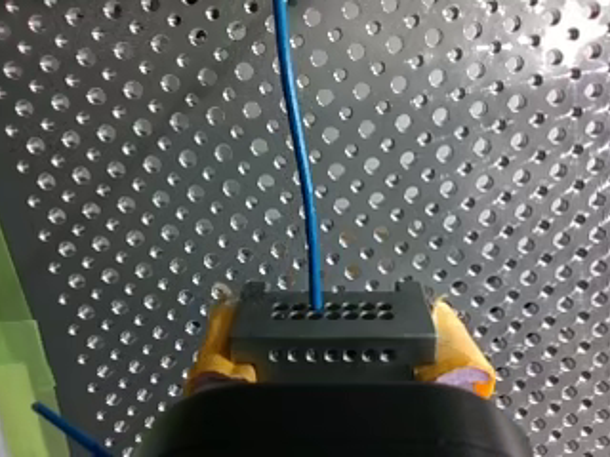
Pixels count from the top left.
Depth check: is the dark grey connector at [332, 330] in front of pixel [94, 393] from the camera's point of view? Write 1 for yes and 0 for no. 1
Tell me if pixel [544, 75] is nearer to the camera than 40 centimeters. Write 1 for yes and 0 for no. 1
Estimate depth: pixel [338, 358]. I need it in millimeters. 115 millimeters
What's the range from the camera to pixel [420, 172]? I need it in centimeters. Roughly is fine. 32 centimeters
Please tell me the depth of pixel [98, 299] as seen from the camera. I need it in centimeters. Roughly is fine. 34 centimeters
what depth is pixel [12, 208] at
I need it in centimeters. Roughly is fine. 33 centimeters
